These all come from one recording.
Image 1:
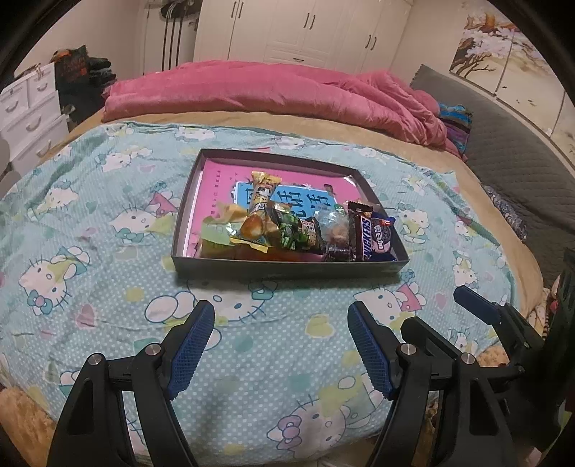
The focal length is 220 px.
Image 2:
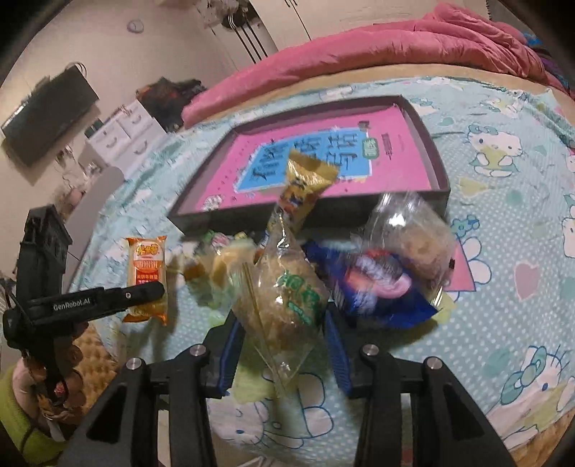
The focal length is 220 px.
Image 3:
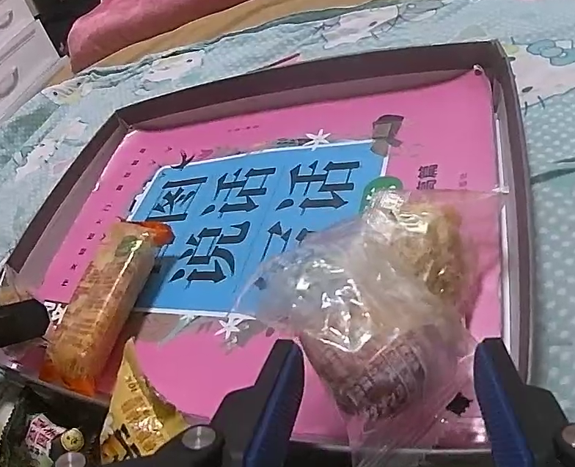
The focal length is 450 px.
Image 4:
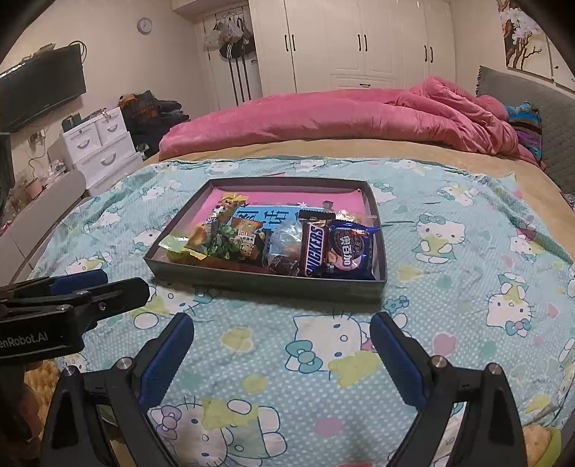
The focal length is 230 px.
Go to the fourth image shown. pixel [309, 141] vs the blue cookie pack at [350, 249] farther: pixel [309, 141]
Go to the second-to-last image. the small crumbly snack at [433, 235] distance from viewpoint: 14 cm
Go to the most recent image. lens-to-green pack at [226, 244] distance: 25 cm
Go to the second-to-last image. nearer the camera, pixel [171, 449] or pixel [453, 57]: pixel [171, 449]
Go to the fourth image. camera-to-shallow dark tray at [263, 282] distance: 24 cm
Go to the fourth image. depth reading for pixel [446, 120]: 65 cm
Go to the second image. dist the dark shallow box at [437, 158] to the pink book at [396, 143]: 8 cm
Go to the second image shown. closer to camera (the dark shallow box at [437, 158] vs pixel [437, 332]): pixel [437, 332]
